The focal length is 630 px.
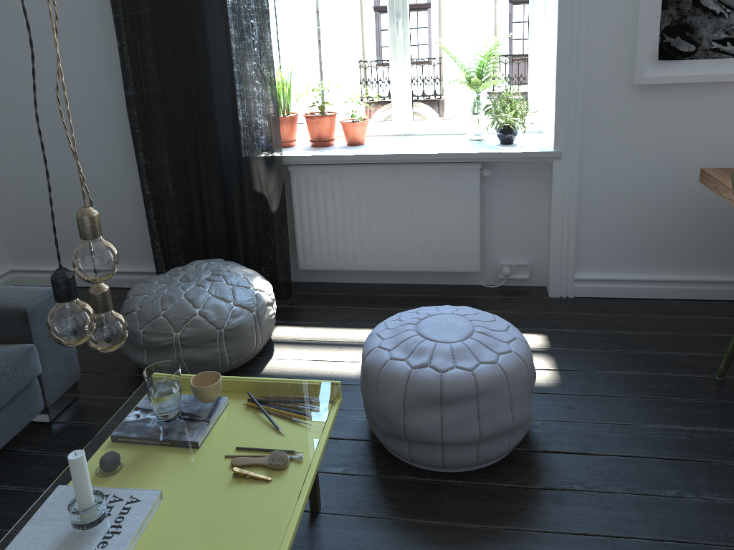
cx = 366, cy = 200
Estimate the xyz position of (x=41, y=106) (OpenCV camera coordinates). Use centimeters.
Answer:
(-177, -51, 344)

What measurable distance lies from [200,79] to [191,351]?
52.8 inches

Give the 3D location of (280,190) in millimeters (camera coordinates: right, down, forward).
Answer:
(-439, -49, 3212)

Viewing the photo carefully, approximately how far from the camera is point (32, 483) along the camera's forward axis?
2099mm

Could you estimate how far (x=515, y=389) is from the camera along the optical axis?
1995mm

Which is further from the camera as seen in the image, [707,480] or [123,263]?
[123,263]

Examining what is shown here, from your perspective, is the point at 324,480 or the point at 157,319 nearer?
the point at 324,480

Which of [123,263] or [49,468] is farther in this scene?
[123,263]

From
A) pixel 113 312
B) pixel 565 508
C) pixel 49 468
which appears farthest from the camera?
pixel 49 468

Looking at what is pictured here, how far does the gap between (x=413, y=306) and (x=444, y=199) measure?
57cm

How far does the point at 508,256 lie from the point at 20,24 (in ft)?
9.39

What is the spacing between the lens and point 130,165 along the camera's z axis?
3459mm

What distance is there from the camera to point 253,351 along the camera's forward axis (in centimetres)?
271

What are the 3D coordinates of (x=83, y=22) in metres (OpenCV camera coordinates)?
(-1.47, -0.92, 3.27)

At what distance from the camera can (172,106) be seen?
317 centimetres

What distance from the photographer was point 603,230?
3135mm

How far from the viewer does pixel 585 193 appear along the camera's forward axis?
3.10 m

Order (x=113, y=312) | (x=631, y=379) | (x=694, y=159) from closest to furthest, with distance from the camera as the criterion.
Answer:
(x=113, y=312), (x=631, y=379), (x=694, y=159)

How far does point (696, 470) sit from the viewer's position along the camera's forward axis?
1.99 meters

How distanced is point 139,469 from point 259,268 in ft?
29.7

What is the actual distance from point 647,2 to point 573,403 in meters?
1.75

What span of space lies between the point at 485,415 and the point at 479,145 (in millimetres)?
1622

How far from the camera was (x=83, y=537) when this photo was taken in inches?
394
